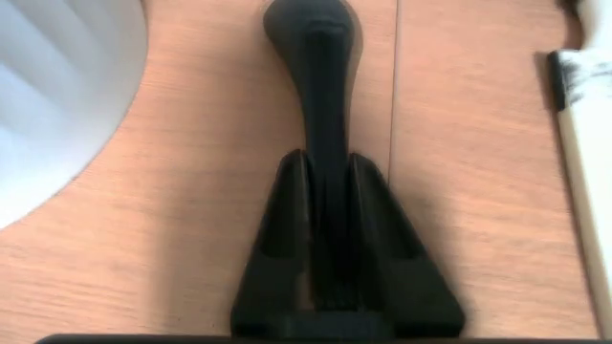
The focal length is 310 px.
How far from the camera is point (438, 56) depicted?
0.506ft

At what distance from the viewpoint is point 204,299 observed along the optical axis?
107 mm

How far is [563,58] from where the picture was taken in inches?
5.49

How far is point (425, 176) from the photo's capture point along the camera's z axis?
0.129 meters

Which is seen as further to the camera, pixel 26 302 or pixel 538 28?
pixel 538 28

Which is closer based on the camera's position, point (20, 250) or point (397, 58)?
point (20, 250)

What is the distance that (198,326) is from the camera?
0.104 metres

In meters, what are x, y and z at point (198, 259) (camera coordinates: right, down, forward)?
(-0.038, 0.031, 0.111)

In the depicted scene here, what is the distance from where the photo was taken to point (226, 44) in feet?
0.472

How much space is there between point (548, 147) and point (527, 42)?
2.39 inches

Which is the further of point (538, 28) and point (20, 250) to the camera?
point (538, 28)

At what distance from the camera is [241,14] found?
150mm

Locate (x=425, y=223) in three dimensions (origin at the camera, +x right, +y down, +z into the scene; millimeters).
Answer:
(47, 20, 122)

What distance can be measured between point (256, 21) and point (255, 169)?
2.99 inches

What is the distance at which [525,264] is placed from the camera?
118 mm

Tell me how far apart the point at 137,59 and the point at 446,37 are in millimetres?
149

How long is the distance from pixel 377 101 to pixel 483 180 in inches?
2.21
